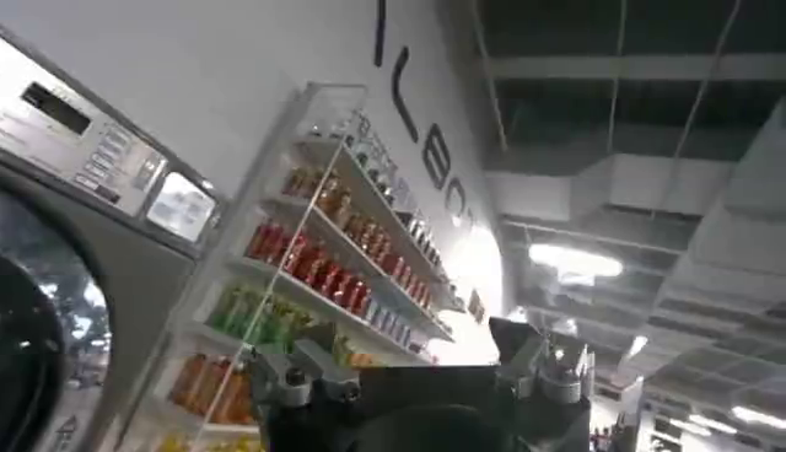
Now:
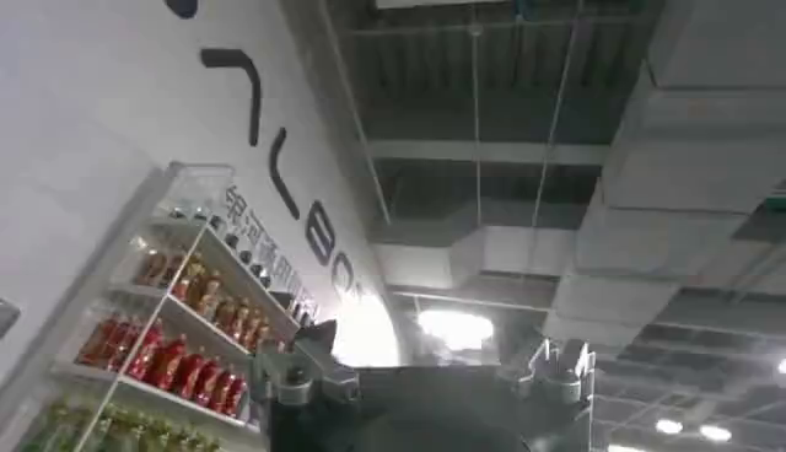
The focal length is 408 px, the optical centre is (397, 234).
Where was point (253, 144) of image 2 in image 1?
[378, 64]
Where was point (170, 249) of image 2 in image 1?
[311, 165]
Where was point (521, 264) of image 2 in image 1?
[654, 200]
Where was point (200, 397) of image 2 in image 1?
[335, 296]
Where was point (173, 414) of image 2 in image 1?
[316, 307]
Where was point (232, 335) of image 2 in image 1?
[361, 247]
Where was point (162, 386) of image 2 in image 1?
[308, 282]
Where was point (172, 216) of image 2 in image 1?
[311, 135]
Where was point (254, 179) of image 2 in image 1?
[377, 101]
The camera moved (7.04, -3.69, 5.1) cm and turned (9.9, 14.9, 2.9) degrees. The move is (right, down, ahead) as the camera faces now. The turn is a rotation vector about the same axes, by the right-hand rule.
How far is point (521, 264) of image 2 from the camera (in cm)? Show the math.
In image 1: (654, 200)
Lens distortion: small
Corrected for the turn = (654, 200) rotated by (-9.9, -14.9, -2.9) degrees = (524, 262)
Disparity in x = 524 - 521 = 3 px, too small to triangulate
Depth by eye ~ 537.7 cm
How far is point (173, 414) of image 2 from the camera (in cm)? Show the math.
In image 1: (316, 307)
Lens distortion: small
Corrected for the turn = (316, 307) rotated by (-9.9, -14.9, -2.9) degrees = (195, 402)
Disparity in x = 195 - 173 = 22 px
Pixels from centre = 195 - 397 = -202 px
Depth = (focal length * move right - pixels from centre * move ahead) / disparity = (408 * 7.04 - (-202) * 5.1) / 22 = (2872.32 - (-1030.2)) / 22 = 3902.52 / 22 = 177.4 cm
